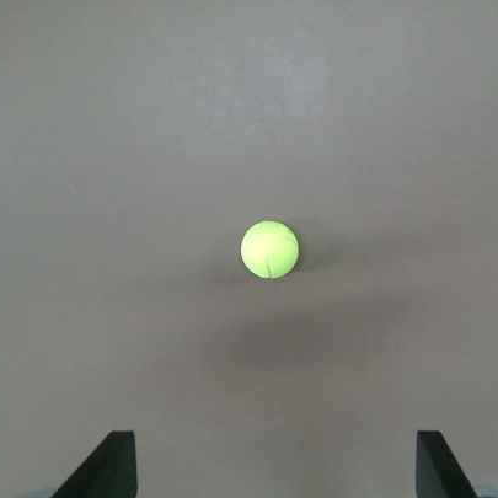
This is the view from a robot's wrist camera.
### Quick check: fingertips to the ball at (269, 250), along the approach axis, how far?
37.0 centimetres along the approach axis.

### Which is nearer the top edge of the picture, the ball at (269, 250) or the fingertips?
The ball at (269, 250) is closer to the top edge than the fingertips.

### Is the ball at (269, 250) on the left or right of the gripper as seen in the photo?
Left, judging by the image.

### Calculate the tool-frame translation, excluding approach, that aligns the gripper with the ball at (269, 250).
You'd move 3.2 centimetres left and 3.9 centimetres up.

